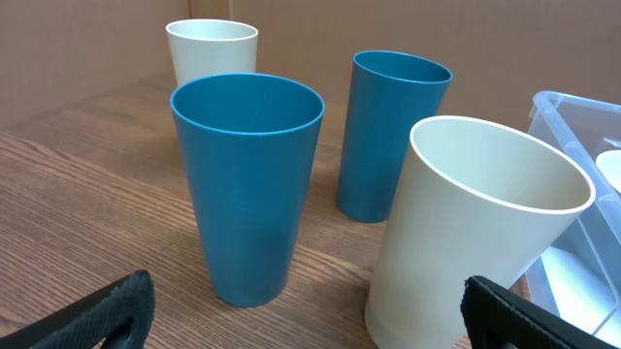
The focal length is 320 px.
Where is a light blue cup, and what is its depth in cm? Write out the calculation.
Pixel: (248, 114)
Endpoints: (240, 73), (286, 278)
Size in the image = sqrt((286 - 240)^2 + (278 - 73)^2) = 210 px
True size: about 16.3 cm
Depth = focal length * true size / size in the image = 320 * 16.3 / 210 = 24.8 cm
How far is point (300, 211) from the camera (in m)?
0.218
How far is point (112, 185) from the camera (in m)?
0.358
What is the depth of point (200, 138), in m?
0.159
